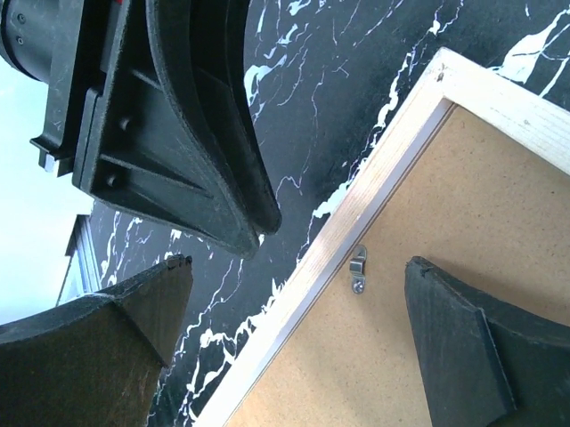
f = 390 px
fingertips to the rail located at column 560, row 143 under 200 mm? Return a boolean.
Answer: true
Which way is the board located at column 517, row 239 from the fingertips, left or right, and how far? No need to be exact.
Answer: From here, 8 cm right.
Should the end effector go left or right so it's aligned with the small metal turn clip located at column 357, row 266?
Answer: I'm going with right.
